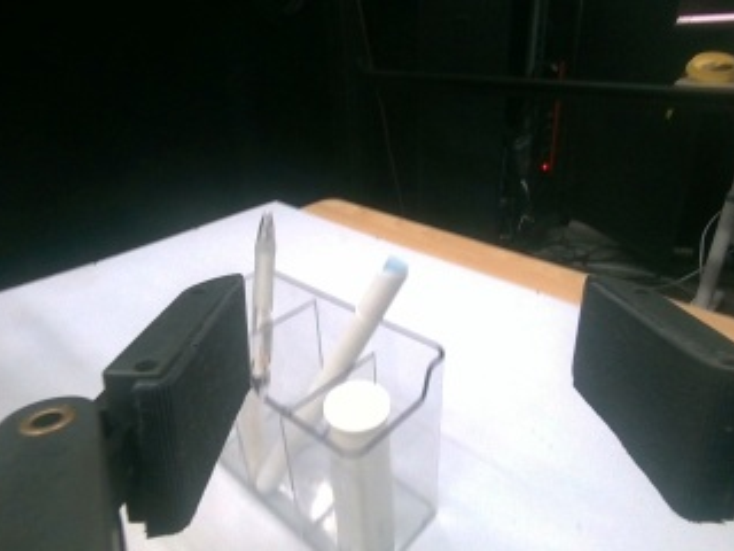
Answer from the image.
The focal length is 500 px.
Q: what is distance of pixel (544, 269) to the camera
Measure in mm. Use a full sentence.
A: Pixel (544, 269) is at a depth of 533 millimetres.
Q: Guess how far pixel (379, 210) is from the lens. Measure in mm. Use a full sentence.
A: Along the camera's viewing axis, pixel (379, 210) is 1615 millimetres out.
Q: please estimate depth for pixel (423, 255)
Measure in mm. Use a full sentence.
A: Pixel (423, 255) has a depth from the camera of 530 millimetres.
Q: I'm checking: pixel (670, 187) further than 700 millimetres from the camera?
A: Yes
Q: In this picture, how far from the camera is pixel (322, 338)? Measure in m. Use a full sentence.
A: The camera is separated from pixel (322, 338) by 0.274 metres.
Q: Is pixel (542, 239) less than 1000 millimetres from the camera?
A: No
